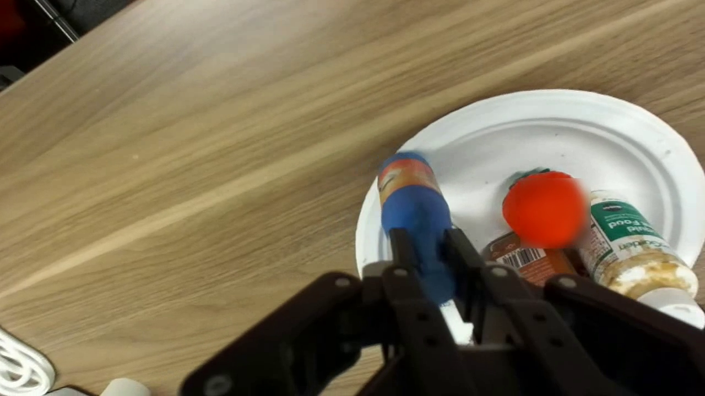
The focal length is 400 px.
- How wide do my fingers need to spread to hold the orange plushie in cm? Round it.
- About 4 centimeters
